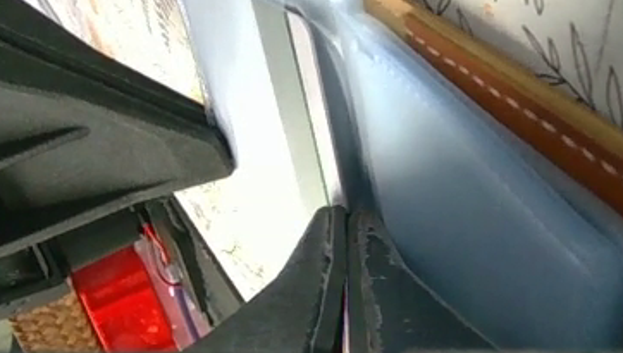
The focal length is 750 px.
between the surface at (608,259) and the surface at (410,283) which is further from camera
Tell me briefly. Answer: The surface at (410,283) is more distant.
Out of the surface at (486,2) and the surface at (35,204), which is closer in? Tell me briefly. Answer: The surface at (486,2), it seems.
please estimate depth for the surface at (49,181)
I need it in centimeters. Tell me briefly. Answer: The camera is 20.0 cm from the surface at (49,181).
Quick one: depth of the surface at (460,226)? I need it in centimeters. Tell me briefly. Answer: I'd estimate 10.5 cm.
